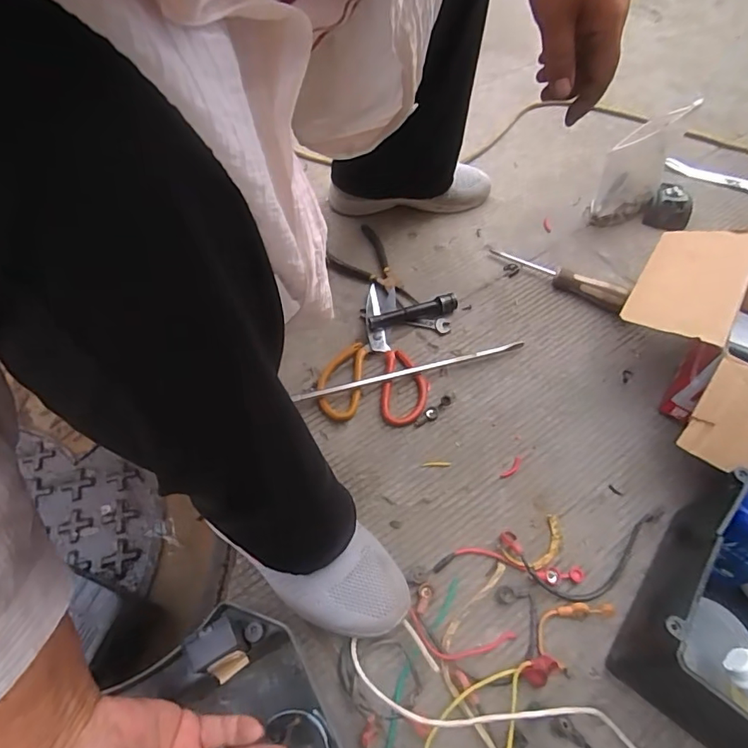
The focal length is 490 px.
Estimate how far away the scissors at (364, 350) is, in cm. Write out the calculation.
Opposite edges: (381, 283), (382, 419)
Real span across the line of sight ≈ 17.9 cm
Apparent span = √((382 - 381)² + (419 - 283)²) = 136 px
Depth = focal length × real span / apparent span = 490 × 17.9 / 136 = 64.5 cm
